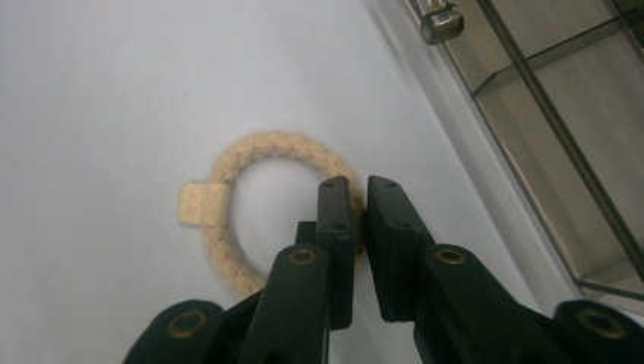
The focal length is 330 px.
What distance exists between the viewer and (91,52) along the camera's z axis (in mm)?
121

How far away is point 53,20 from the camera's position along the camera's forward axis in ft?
0.40

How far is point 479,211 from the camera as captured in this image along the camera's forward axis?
114 mm

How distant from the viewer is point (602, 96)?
0.388 ft

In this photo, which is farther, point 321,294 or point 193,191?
point 193,191

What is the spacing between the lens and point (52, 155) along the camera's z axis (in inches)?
4.47

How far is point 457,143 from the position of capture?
0.388 ft

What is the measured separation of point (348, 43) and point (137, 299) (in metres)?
0.12

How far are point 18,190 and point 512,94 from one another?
6.63 inches

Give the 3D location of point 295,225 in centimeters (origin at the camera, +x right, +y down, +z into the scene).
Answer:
(-0.9, 1.5, 11.1)

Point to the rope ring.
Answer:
(251, 152)

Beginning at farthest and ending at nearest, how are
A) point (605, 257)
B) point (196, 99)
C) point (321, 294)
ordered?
point (196, 99) > point (605, 257) > point (321, 294)

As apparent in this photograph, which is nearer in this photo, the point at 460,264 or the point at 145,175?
the point at 460,264

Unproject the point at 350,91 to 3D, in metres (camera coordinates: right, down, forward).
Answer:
(0.010, -0.033, 0.120)

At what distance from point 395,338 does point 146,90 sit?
4.79 inches

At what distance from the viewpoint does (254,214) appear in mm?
112

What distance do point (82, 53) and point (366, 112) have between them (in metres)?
0.11

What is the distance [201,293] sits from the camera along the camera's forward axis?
10.6cm
